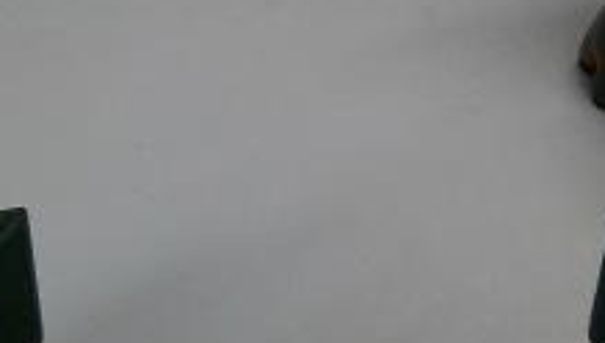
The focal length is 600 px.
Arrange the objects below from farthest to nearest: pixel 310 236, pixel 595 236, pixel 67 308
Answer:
pixel 595 236 > pixel 310 236 > pixel 67 308

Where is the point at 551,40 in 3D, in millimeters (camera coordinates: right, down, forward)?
(122, -64, 306)

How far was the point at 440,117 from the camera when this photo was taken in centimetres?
26.3

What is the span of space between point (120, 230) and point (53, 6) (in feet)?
0.39

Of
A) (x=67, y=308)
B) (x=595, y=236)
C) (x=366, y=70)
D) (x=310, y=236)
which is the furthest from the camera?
(x=366, y=70)

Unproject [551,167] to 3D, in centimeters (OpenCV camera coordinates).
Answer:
(10.4, -0.1, 25.6)

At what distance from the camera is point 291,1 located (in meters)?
0.29

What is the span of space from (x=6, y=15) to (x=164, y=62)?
0.234ft

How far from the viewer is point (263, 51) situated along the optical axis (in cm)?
26.8

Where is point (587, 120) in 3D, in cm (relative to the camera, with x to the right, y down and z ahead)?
(12.7, -2.2, 27.7)

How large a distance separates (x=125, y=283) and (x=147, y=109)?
76mm

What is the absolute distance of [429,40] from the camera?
0.955ft

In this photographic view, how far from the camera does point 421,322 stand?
204 millimetres

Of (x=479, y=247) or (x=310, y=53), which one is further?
(x=310, y=53)

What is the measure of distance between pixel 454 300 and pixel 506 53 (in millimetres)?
137

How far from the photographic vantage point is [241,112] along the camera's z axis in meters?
0.25

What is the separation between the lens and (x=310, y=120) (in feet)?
0.82

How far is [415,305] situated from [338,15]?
147 mm

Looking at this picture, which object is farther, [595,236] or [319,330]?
[595,236]

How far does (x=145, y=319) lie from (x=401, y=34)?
0.18 metres

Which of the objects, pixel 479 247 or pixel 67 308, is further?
pixel 479 247

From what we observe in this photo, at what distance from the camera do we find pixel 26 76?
9.42 inches

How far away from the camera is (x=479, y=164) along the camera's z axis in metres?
0.25
